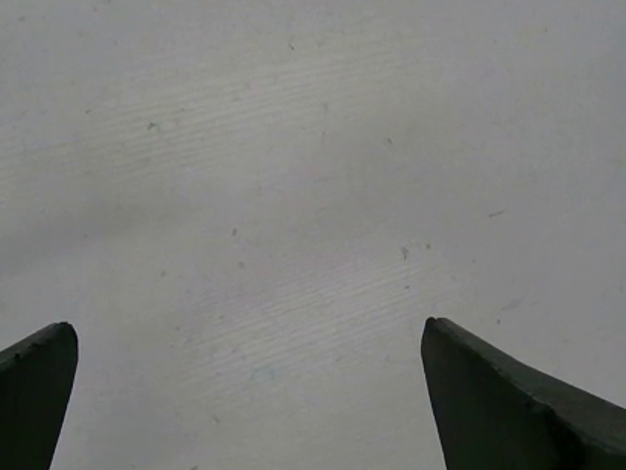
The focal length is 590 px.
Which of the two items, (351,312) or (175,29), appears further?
(351,312)

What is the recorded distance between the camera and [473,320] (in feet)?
1.204

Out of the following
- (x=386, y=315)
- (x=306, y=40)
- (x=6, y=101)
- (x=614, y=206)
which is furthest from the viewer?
(x=614, y=206)

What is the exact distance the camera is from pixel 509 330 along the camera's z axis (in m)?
0.375

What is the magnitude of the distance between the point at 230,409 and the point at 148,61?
19.3 cm

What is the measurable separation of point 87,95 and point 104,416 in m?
0.168

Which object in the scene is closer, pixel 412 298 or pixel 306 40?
pixel 306 40

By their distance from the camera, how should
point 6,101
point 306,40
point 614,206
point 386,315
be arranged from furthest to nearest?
point 614,206
point 386,315
point 306,40
point 6,101

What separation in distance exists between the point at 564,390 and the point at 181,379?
25.3 cm

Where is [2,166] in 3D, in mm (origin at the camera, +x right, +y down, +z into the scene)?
(-155, -34, 285)

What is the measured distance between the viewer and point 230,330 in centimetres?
32.5

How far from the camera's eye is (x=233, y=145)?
1.037ft

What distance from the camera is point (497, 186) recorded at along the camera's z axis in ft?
1.190

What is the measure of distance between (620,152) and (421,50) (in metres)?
0.151

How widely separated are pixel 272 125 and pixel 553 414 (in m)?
0.254

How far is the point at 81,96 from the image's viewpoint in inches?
11.51

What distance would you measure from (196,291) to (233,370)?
0.049m

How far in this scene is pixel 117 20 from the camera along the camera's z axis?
294 mm

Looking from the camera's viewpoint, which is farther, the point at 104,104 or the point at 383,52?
the point at 383,52

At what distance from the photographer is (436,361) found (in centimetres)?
14.0

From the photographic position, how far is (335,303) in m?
0.340

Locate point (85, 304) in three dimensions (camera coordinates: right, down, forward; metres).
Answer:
(-0.118, 0.036, 0.302)

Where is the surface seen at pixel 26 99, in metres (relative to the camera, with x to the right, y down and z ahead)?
(-0.142, -0.067, 0.285)
